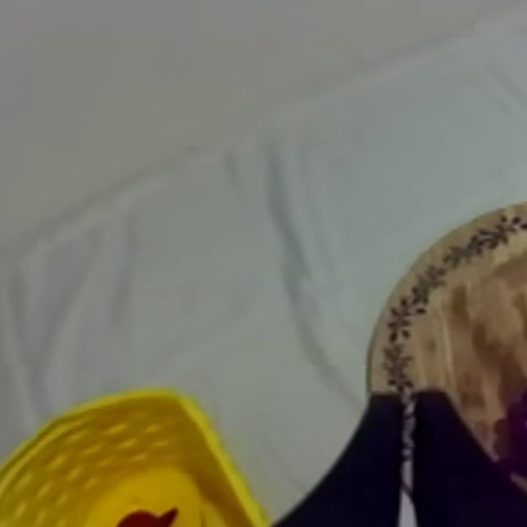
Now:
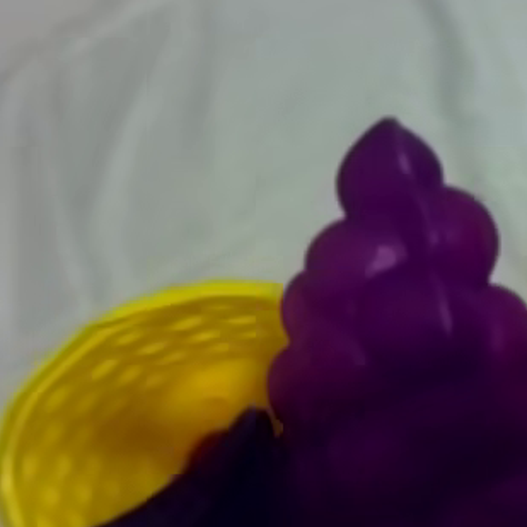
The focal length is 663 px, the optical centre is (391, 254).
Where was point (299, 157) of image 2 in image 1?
[191, 330]
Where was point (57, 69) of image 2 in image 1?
[16, 270]
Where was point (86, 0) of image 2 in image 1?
[39, 220]
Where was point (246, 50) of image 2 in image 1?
[154, 259]
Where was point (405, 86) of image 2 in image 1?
[262, 279]
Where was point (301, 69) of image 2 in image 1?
[192, 271]
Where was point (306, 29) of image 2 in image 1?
[195, 244]
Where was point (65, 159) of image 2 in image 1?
[24, 335]
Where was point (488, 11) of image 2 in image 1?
[320, 222]
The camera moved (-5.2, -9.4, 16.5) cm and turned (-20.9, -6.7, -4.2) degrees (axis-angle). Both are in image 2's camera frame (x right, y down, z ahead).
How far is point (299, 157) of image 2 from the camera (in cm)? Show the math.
Same point in image 1: (191, 330)
Lens distortion: too large to triangulate
Depth by eye ≈ 41.7 cm
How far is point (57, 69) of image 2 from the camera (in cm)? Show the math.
Same point in image 1: (16, 270)
Lens distortion: too large to triangulate
Depth by eye ≈ 48.3 cm
